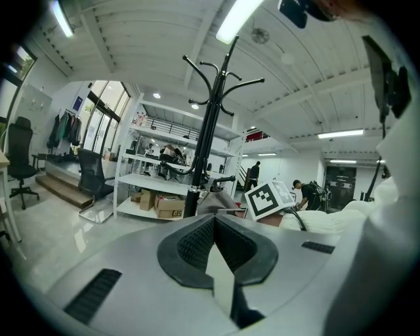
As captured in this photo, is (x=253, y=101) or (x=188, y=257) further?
(x=253, y=101)

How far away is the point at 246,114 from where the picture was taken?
2401 millimetres

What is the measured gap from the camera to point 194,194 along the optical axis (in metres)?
0.35

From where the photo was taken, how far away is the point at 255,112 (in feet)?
7.79

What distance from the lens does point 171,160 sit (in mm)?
1631

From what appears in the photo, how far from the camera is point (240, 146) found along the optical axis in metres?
1.85

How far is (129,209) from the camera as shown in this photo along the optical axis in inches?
46.68

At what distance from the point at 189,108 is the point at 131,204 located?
2.56 metres

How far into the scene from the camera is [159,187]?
1.39m

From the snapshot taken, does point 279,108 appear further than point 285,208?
Yes

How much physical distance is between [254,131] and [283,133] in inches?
81.48

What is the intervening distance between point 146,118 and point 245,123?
230.0cm

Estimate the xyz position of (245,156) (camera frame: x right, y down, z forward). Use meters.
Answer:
(2.011, -0.605, 5.690)

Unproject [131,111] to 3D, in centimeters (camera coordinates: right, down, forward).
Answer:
(-497.0, -342.4, 470.6)

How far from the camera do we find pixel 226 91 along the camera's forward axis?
0.36 m

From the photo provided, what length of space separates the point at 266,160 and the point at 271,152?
0.47m

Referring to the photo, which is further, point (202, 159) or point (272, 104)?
point (272, 104)
